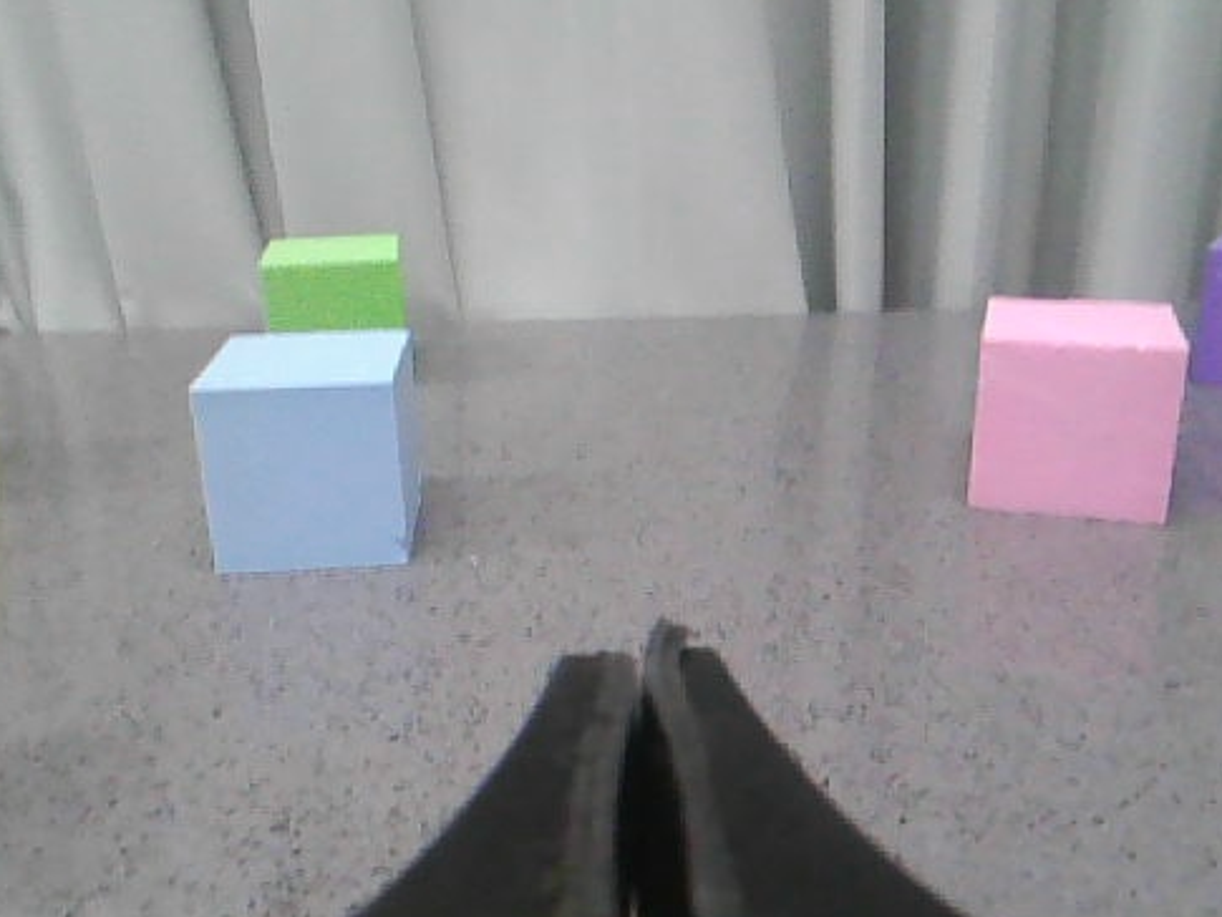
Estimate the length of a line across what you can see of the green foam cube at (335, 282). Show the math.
Actual span ≈ 6.1 cm
Endpoints: (263, 285), (404, 280)
Apparent span = √((404 − 263)² + (285 − 280)²) = 141 px
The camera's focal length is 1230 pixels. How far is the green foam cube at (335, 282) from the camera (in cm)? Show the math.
Distance = focal length × actual span ÷ apparent span = 1230 × 6.1 ÷ 141 = 53.2 cm
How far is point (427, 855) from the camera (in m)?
0.080
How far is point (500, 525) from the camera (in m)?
0.423
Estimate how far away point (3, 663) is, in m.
0.343
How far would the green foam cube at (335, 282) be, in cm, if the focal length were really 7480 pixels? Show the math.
Distance = focal length × actual span ÷ apparent span = 7480 × 6.1 ÷ 141 = 323.6 cm
